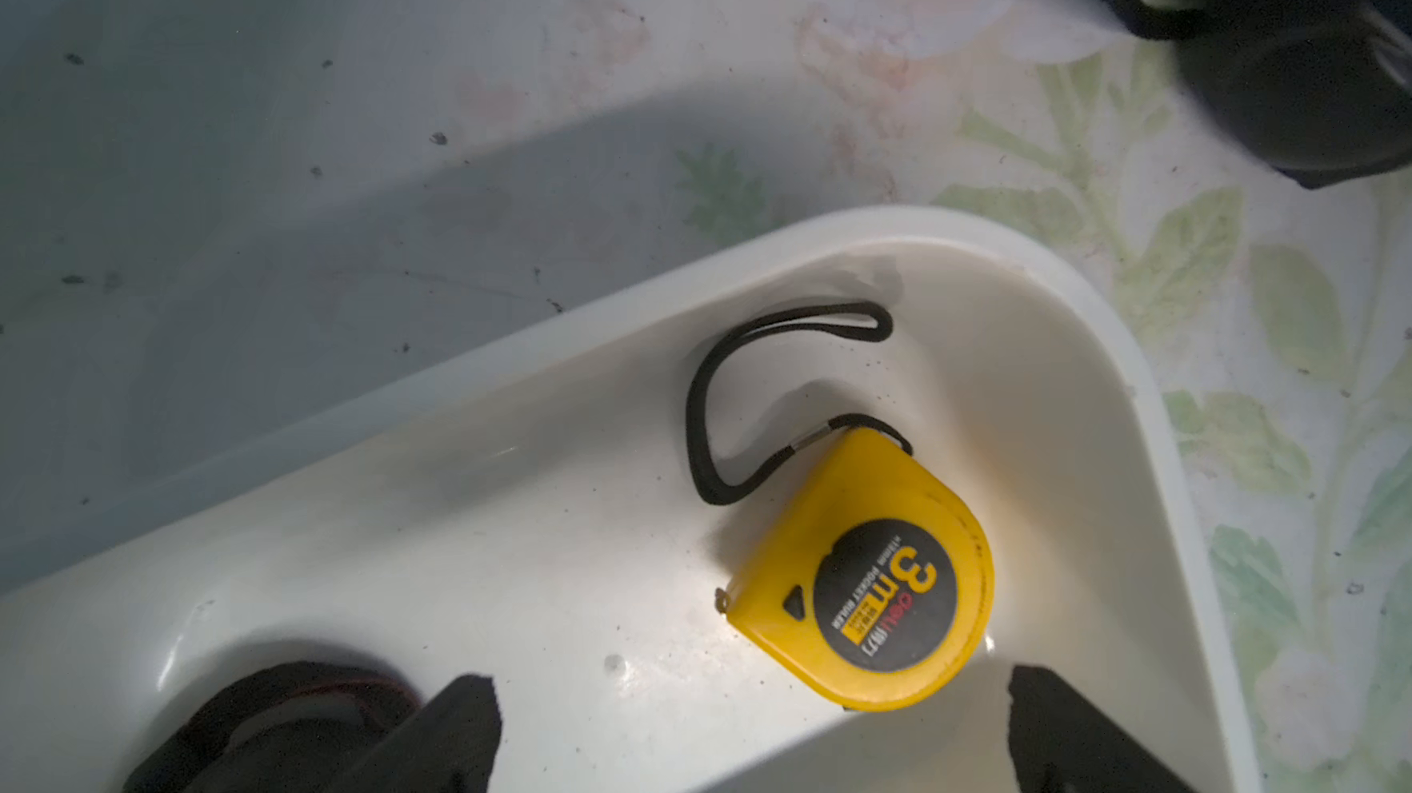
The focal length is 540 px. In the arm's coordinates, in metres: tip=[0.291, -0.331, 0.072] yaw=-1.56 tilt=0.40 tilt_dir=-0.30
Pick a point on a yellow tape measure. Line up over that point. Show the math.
Yellow tape measure: at (861, 591)
Where the gripper would land: (731, 582)
Error right in the picture ≈ 0.030 m
Error up in the picture ≈ -0.001 m
Picture right, in the arm's axes = (cos(yaw), sin(yaw)) = (cos(-1.56), sin(-1.56)) = (0.011, -1.000)
Picture up, in the arm's axes = (-sin(yaw), cos(yaw)) = (1.000, 0.011)
Move = error right · picture right + error up · picture up = 0.030 · (0.011, -1.000) + (-0.001) · (1.000, 0.011) = (-0.001, -0.030) m
Target = tip + move = (0.291, -0.331) + (-0.001, -0.030) = (0.290, -0.361) m
Distance to move = √((-0.001)² + (-0.030)²) = 0.030 m
Lined up before the move (within 0.02 m)? 0.030 ≥ 0.02, so no
